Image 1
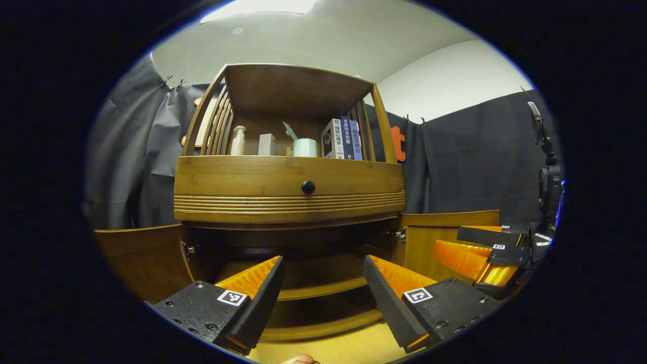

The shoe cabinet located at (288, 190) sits 28.1 cm from the camera.
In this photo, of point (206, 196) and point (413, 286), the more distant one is point (206, 196).
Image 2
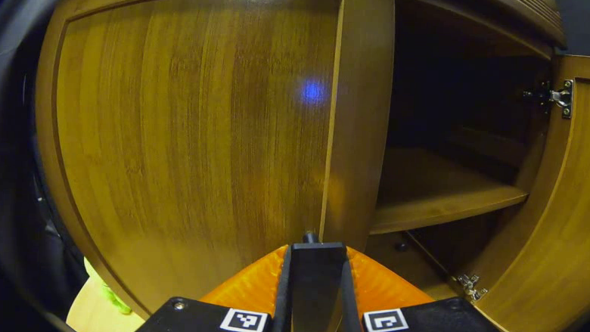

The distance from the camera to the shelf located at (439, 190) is 24.0 cm.
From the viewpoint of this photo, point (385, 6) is 10.4 cm away.
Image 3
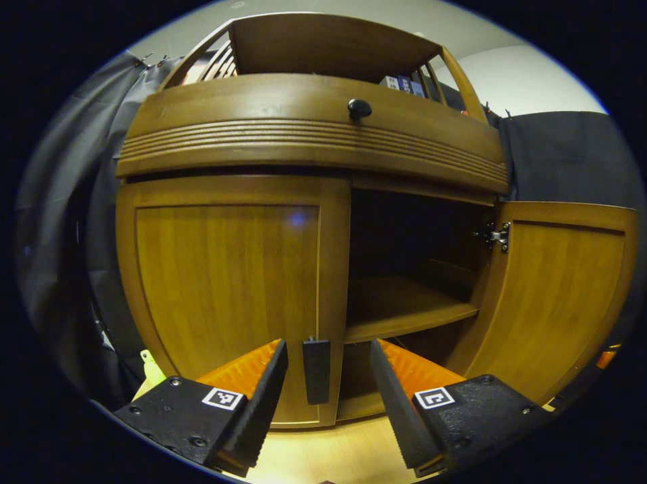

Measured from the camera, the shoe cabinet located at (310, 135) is 18.0 cm away.
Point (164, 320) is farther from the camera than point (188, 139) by 3.1 cm.
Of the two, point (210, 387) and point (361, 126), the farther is point (361, 126).
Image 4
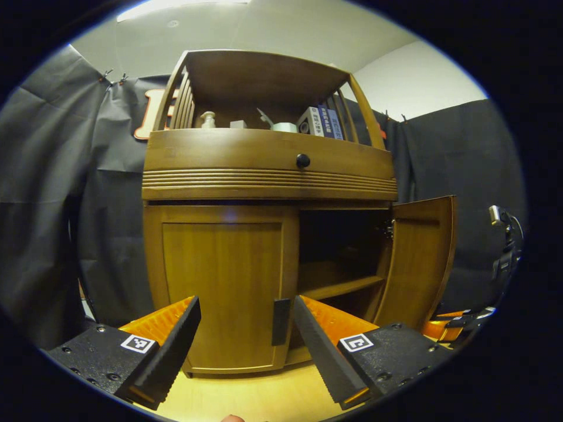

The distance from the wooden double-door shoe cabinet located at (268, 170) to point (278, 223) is 10.0 cm.
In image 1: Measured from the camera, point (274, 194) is 27.1 cm away.
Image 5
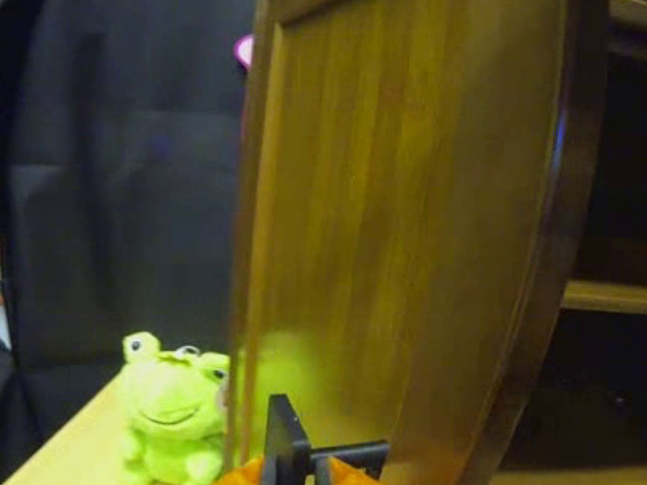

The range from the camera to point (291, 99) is 29.3 cm.
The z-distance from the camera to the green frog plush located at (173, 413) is 49.7 cm.
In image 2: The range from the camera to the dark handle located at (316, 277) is 12.9 cm.
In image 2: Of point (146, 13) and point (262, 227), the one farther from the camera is point (262, 227).
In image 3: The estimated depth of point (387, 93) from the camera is 18.7 cm.
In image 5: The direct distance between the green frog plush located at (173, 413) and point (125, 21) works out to 57.5 cm.
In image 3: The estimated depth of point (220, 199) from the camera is 18.5 cm.
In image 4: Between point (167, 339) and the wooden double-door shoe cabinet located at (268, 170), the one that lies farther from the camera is the wooden double-door shoe cabinet located at (268, 170).
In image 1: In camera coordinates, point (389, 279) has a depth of 8.7 cm.
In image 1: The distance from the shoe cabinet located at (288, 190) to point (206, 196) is 15.3 cm.
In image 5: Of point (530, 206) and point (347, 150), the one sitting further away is point (347, 150).
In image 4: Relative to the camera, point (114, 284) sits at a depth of 42.9 cm.
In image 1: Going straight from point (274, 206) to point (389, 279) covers 22.5 cm.
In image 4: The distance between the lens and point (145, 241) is 24.5 cm.
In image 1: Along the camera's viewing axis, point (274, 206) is 26.8 cm out.
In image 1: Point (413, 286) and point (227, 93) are 74.4 cm apart.
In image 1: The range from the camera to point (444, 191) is 87.7 cm.
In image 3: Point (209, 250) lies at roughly 19.3 cm from the camera.
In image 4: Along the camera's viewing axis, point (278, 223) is 31.8 cm out.
